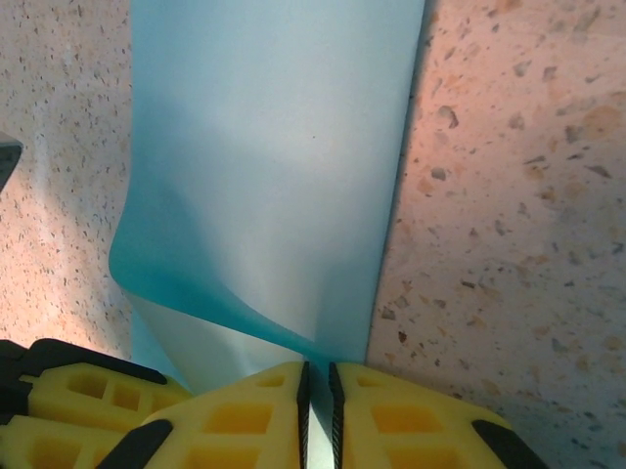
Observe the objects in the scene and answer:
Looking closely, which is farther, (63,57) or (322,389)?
(63,57)

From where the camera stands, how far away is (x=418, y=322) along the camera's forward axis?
3.17 inches

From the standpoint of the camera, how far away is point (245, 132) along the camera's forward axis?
9.8 cm

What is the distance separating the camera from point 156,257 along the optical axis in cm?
12.9

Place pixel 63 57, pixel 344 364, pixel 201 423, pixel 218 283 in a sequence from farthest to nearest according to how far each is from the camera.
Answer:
pixel 63 57 → pixel 218 283 → pixel 344 364 → pixel 201 423

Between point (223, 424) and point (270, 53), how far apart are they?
8.1 cm

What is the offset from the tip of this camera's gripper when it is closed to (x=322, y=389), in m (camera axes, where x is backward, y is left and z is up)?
(-0.005, -0.001, -0.004)

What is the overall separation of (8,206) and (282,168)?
0.184 metres

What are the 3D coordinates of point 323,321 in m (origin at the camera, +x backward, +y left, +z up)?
(-0.094, -0.002, -0.020)

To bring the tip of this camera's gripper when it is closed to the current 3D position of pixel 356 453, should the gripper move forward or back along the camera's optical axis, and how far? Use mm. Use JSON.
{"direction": "back", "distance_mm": 39}

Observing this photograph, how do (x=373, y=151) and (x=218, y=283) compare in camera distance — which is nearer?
(x=373, y=151)

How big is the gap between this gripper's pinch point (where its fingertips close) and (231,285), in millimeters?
37

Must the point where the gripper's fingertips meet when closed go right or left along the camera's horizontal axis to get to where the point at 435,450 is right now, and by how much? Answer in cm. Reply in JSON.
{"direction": "right", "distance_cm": 1.7}

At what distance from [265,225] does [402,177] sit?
3.8 cm

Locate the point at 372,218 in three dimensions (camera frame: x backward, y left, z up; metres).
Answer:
(-0.082, -0.012, 0.004)

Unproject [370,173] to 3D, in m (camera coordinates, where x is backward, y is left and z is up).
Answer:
(-0.081, -0.012, 0.014)

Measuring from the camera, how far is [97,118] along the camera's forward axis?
0.448ft

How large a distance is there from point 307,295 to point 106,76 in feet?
0.340

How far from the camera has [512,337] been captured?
71mm

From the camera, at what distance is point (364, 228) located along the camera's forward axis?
8.4 centimetres

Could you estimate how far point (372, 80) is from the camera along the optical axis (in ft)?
0.253

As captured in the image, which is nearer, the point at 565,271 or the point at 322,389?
the point at 565,271

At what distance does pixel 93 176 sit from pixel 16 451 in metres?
0.097

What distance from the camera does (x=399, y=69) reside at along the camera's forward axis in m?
0.074

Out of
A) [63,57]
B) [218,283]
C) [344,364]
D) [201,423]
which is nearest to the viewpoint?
[201,423]

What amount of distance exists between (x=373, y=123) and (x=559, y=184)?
3.6cm

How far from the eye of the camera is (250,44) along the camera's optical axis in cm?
9.3
